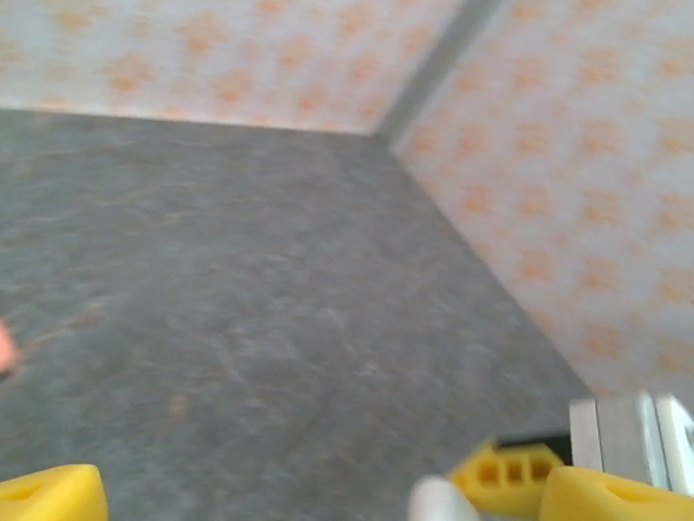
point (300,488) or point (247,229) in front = point (300,488)
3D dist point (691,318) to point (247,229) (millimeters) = 573
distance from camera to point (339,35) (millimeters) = 746
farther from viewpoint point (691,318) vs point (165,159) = point (691,318)
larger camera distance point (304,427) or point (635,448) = point (304,427)
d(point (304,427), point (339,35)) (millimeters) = 531
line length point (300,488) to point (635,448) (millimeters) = 300
